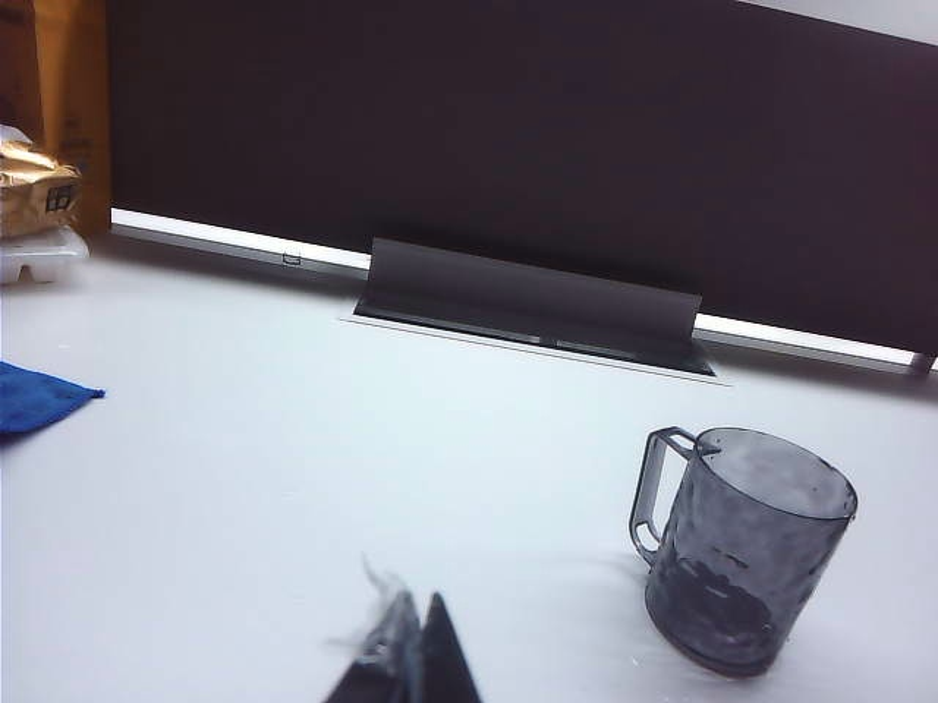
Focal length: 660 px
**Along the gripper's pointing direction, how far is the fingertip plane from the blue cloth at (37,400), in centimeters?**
28.8 cm

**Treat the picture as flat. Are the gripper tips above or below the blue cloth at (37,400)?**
below

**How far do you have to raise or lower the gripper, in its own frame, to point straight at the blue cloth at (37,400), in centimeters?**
down: 15.2 cm

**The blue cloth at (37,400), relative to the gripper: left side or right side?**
left

